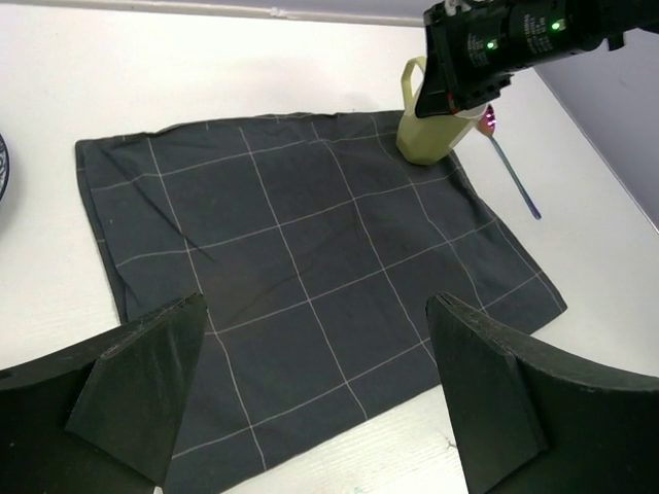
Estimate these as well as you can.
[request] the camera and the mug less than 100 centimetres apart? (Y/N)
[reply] Y.
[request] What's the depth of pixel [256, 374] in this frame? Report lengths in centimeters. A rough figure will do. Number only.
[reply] 36
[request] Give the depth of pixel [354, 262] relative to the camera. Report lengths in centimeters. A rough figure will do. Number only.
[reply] 44
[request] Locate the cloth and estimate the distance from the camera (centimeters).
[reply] [432, 226], 50 centimetres
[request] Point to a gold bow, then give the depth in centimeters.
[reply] Not in frame.
